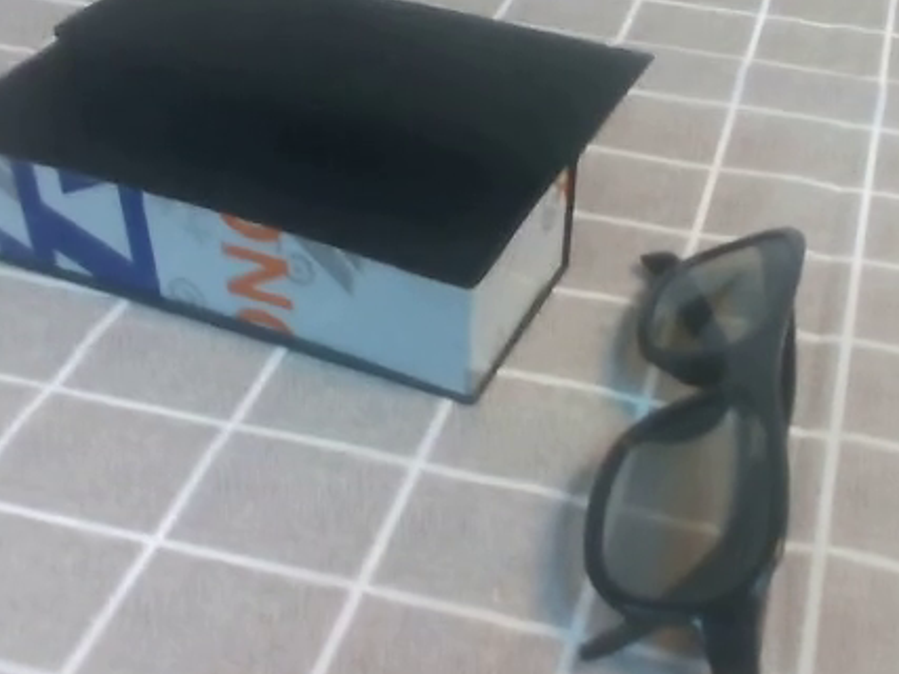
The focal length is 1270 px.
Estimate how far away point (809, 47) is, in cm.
49.1
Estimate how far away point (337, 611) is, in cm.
27.9
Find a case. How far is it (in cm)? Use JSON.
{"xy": [295, 110], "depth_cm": 36.3}
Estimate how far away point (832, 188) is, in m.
0.415
